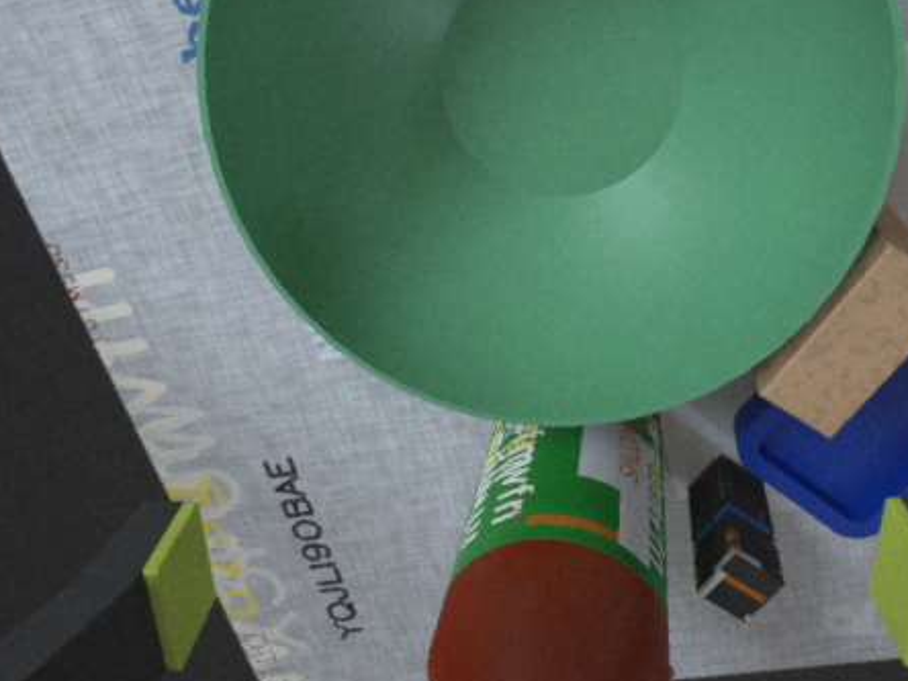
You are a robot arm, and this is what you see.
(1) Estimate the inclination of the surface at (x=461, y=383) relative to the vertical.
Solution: around 10 deg
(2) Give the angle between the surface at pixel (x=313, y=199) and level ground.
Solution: around 60 deg
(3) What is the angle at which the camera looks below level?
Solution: around 60 deg
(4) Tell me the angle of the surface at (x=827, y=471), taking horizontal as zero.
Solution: around 0 deg
